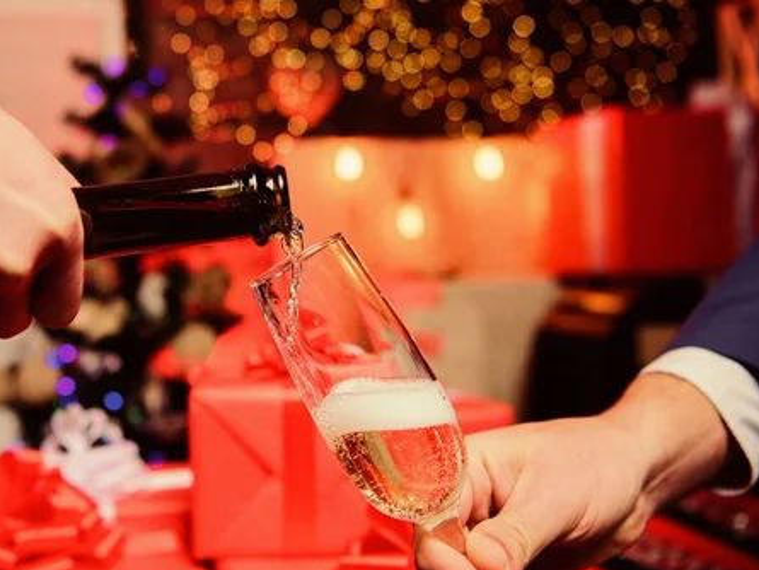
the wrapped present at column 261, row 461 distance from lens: 112 centimeters.
